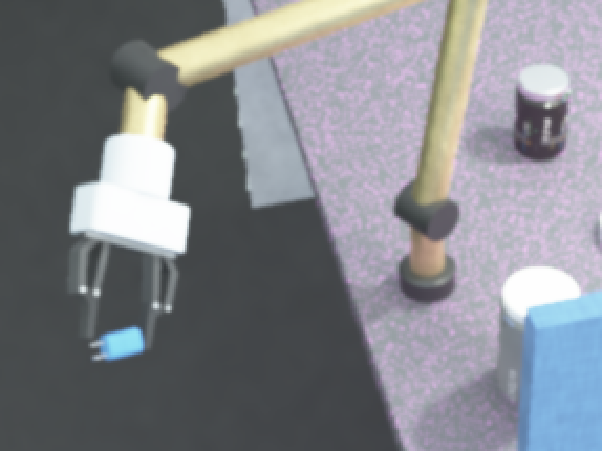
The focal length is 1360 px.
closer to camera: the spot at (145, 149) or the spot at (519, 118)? The spot at (145, 149).
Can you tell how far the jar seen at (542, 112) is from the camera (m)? 1.78 m.
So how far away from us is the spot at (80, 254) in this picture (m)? 1.32 m.
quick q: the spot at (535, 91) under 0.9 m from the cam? No.
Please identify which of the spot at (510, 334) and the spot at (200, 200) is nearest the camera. The spot at (510, 334).
